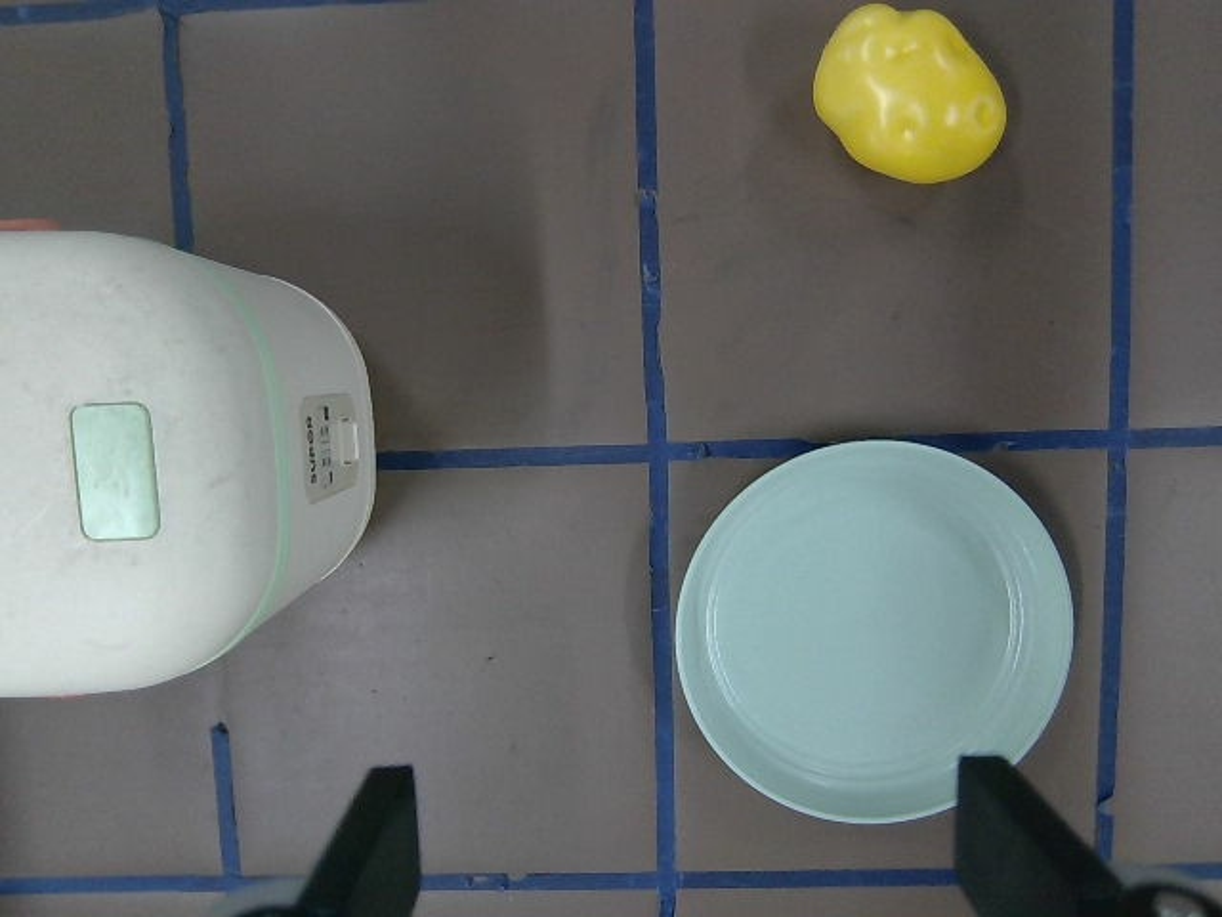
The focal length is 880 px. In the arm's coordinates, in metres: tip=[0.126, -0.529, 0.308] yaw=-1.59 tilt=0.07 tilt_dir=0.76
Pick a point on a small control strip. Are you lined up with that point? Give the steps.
Small control strip: at (333, 449)
Going straight down, the gripper lands at: (667, 539)
Gap right in the image ≈ -0.141 m
Gap up in the image ≈ 0.054 m
Image right, in the arm's axes = (cos(yaw), sin(yaw)) = (cos(-1.59), sin(-1.59)) = (-0.019, -1.000)
Image up, in the arm's axes = (-sin(yaw), cos(yaw)) = (1.000, -0.019)
Move = gap right × image right + gap up × image up = -0.141 × (-0.019, -1.000) + 0.054 × (1.000, -0.019) = (0.057, 0.140) m
Goal = tip + move = (0.126, -0.529) + (0.057, 0.140) = (0.183, -0.389) m
Length of the move = √(0.057² + 0.140²) = 0.151 m
Lined up (within 0.02 m)? 0.151 ≥ 0.02, so no
